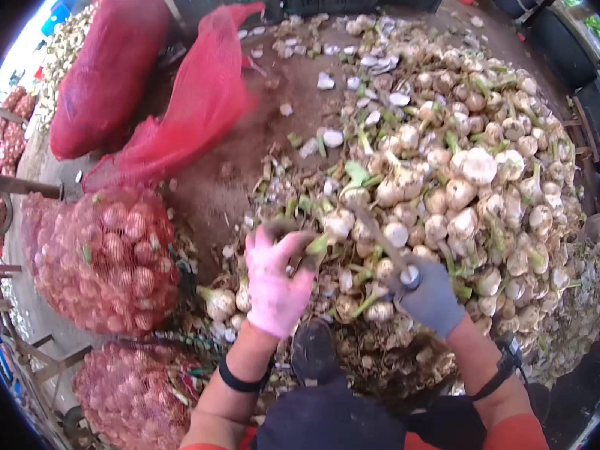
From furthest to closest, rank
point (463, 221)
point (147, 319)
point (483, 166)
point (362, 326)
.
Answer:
point (362, 326), point (147, 319), point (463, 221), point (483, 166)

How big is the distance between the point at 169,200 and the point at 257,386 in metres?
0.47

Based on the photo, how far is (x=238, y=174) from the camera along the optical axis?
0.50 metres

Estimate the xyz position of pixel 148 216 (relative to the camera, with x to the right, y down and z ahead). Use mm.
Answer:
(-294, -15, 376)

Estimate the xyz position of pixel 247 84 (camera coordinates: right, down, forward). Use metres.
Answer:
(-0.140, -0.360, 0.502)

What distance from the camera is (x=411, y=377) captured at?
1.323 ft

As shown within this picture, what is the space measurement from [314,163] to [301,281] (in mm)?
305

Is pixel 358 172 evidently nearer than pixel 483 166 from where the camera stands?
No

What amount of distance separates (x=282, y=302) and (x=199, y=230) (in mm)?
346

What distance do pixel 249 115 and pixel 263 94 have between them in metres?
0.07

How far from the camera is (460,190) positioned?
30.0 centimetres

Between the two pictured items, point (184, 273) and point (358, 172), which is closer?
point (358, 172)

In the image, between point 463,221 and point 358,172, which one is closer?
point 463,221

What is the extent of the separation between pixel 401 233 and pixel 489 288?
0.21m

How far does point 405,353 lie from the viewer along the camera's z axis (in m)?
0.41

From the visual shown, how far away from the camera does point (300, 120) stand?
19.40 inches

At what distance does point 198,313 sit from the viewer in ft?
1.56

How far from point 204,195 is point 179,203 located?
0.07 metres

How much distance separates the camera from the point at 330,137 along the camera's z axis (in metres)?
0.47

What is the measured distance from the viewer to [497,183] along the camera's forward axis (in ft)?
0.86

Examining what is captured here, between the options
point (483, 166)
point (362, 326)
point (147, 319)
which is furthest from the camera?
point (362, 326)

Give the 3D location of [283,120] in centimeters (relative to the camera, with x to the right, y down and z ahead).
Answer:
(-4.1, -23.8, 49.0)

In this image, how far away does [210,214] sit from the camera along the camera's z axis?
49.6 cm
